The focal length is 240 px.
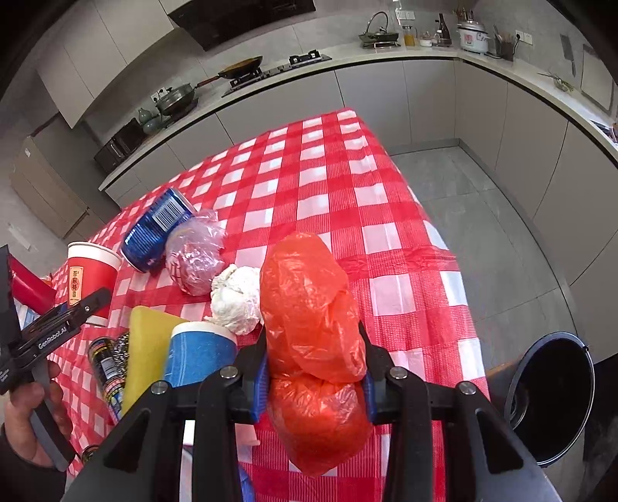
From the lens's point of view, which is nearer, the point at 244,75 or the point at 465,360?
the point at 465,360

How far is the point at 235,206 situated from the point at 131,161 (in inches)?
72.85

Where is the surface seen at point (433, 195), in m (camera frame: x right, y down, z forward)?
(0.774, -0.445, 1.300)

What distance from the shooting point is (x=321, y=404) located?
7.6 cm

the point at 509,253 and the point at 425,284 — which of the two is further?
the point at 509,253

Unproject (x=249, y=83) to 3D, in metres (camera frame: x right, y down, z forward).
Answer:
(-0.379, -1.137, 1.117)

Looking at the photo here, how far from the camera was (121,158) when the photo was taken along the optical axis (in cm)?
140.3

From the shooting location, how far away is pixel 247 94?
113.8 centimetres

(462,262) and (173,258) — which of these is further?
(462,262)

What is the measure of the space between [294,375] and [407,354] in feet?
0.303

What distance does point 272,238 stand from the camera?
23.6 centimetres

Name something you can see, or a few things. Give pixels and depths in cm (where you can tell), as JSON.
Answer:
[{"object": "white wad", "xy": [238, 299], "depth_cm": 16.2}, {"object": "cloth", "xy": [328, 185], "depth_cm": 25.5}, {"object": "red bag", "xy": [313, 332], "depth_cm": 8.2}, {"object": "bin", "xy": [552, 398]}, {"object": "yellow sponge", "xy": [149, 348], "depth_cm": 14.4}]

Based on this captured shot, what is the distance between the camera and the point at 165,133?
1246 mm

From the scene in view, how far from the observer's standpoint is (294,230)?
23.3 centimetres

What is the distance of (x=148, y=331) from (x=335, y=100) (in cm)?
154.4

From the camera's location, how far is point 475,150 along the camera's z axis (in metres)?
1.247

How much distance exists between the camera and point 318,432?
0.239ft

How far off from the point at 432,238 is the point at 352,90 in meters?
1.440
